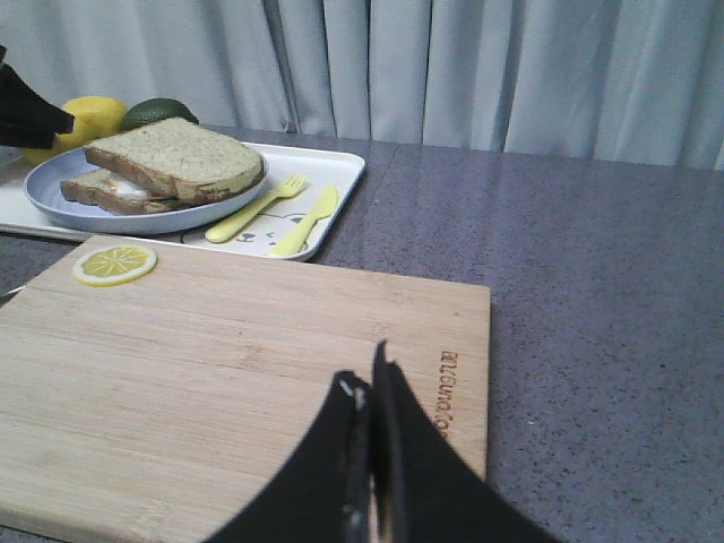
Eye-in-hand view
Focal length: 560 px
**If you stretched a string from the point at <395, 463> straight to the bread at <177, 156>, how long would it be (cm)?**
Around 48.2 cm.

**Camera-to-yellow fork at <255, 208> range (cm)?**
Estimated at 54.1 cm.

**From where this photo was taken, how far away is the bread at <177, 156> (cm)?**
51.2 cm.

